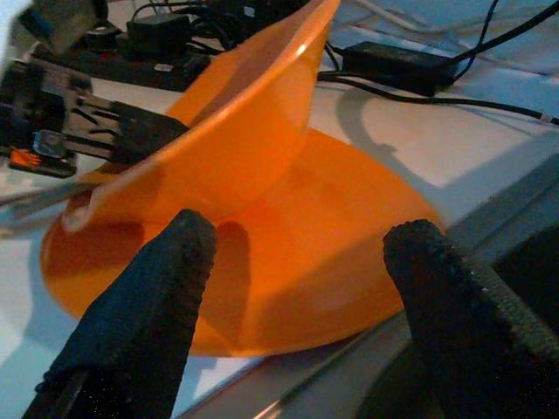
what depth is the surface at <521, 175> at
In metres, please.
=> The depth is 0.284 metres.
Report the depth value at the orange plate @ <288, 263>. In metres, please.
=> Roughly 0.193 metres.
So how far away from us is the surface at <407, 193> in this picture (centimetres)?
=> The depth is 23.4 centimetres.
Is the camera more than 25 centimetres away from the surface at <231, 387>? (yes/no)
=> No.
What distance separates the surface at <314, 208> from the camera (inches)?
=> Depth: 8.9 inches.
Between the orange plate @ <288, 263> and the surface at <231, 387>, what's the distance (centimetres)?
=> Roughly 6.9 centimetres.
